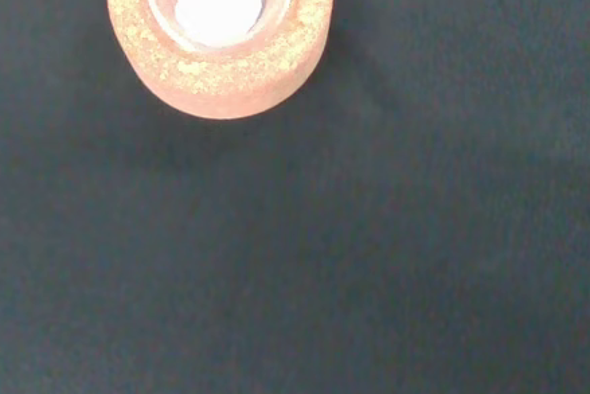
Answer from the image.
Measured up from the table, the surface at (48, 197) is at zero centimetres.
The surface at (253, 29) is three centimetres above the table.
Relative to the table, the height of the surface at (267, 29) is three centimetres.
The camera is twenty-nine centimetres above the table.
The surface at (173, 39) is three centimetres above the table.
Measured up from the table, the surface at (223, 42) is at three centimetres.
